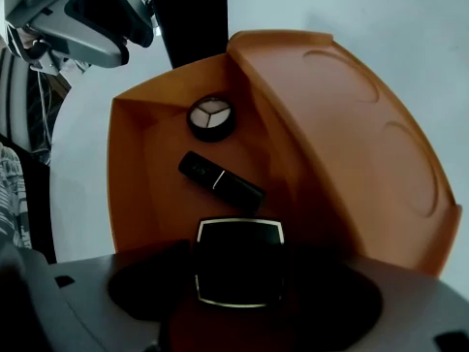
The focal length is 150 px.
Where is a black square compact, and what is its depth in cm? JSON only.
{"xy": [239, 263], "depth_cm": 9.4}
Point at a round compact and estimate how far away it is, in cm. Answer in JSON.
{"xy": [212, 117], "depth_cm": 13.8}
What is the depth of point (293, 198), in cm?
12.3
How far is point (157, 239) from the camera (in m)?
0.11
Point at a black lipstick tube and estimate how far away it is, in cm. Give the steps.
Position in the image: (221, 183)
Opposite edges: (214, 194), (227, 171)
Apparent span = √((227 - 214)² + (194 - 171)²) = 26 px
Physical span ≈ 2.0 cm
Depth = focal length · physical span / apparent span = 150 · 2.0 / 26 = 11.5 cm
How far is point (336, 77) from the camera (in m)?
0.10
